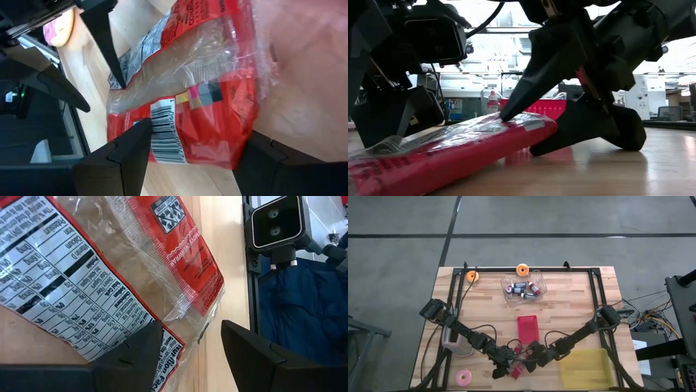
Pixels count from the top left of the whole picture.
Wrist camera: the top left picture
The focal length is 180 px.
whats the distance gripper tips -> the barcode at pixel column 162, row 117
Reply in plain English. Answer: The distance from the fingertips to the barcode at pixel column 162, row 117 is 0.7 in.
